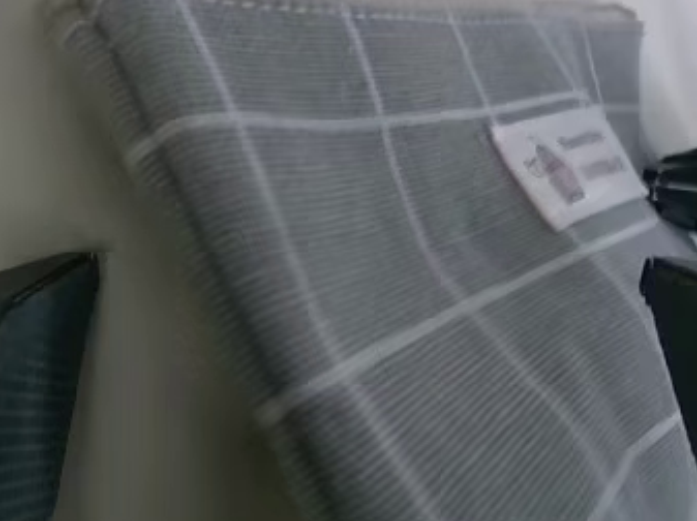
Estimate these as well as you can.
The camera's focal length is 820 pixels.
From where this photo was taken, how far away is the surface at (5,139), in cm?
9.4 cm
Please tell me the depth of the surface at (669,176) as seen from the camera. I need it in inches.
9.1 in
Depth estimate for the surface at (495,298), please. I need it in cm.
13.1 cm
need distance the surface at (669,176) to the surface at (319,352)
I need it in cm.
17.3 cm
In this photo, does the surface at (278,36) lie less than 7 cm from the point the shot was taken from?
No
